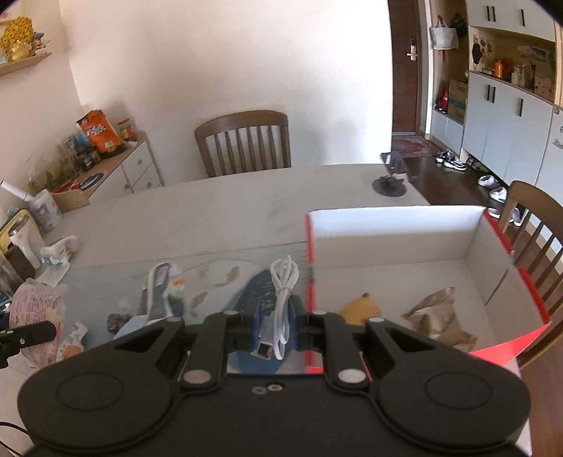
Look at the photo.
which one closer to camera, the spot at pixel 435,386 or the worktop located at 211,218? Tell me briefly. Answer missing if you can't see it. The spot at pixel 435,386, I think.
